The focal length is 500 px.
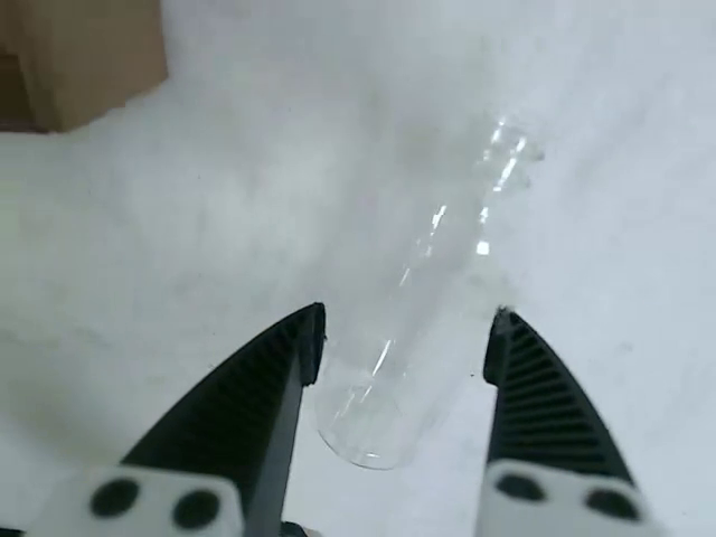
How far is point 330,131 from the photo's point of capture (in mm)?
144

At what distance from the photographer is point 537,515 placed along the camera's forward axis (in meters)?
0.07

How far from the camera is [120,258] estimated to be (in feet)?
0.56

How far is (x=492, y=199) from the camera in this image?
0.15 m

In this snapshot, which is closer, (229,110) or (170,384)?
(229,110)

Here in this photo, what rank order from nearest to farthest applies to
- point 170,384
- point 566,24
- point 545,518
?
point 545,518 → point 566,24 → point 170,384

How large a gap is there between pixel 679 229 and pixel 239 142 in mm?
134

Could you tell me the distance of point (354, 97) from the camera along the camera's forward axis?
139 millimetres

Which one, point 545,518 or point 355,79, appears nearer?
point 545,518

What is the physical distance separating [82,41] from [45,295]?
0.11 m

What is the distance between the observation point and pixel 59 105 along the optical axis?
9.9 centimetres

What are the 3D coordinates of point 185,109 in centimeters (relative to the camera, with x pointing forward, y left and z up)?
(14.4, 5.2, 4.5)

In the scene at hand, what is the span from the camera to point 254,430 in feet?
0.30

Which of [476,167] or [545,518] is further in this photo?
[476,167]

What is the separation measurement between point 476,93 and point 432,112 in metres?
0.01

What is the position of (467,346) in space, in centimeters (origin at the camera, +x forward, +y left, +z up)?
(18.0, -3.6, -2.8)

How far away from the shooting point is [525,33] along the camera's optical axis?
12.7cm

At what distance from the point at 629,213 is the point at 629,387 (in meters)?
0.07

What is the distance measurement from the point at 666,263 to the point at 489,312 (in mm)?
56

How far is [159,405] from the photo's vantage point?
20.7cm

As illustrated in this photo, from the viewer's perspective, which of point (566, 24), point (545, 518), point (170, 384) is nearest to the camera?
point (545, 518)

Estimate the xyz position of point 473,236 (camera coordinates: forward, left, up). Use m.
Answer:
(0.158, -0.033, 0.010)

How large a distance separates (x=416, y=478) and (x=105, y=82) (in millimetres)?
187
